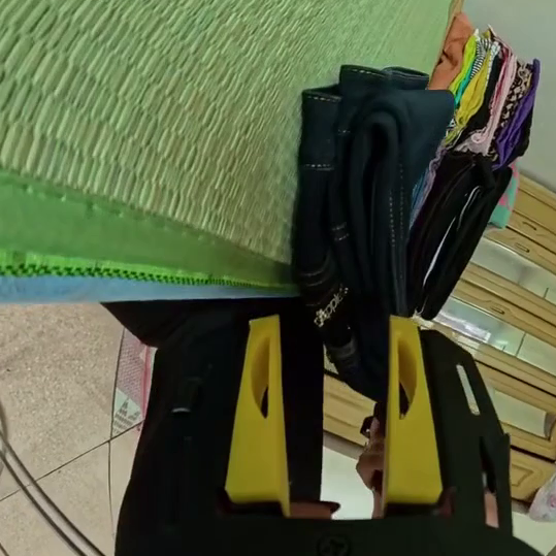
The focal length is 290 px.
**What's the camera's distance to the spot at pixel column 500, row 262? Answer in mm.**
1580mm

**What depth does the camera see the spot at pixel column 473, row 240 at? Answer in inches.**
25.8in

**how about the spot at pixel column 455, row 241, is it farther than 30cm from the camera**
yes

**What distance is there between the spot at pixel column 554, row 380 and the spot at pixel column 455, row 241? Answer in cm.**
177.8cm

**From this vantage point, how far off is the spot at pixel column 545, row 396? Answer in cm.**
135.3cm

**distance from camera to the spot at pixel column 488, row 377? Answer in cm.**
150.2cm

